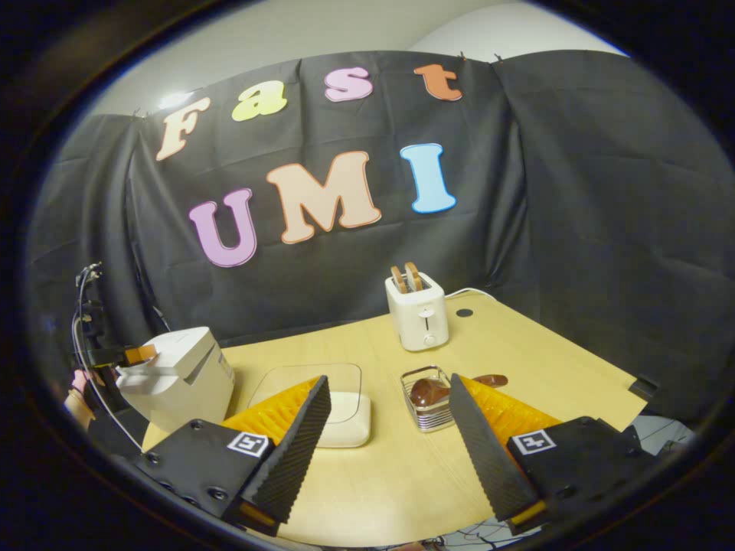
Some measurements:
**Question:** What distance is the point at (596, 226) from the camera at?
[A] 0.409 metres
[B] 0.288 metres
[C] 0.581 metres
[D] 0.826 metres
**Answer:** [C] 0.581 metres

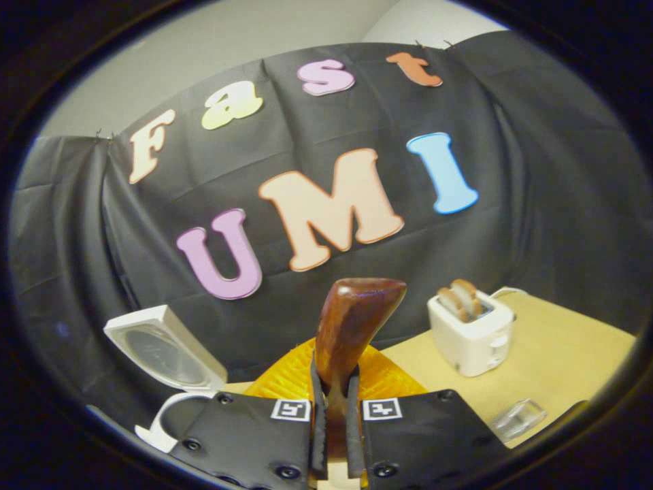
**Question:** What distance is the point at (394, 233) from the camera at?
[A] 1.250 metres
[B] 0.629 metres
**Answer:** [B] 0.629 metres

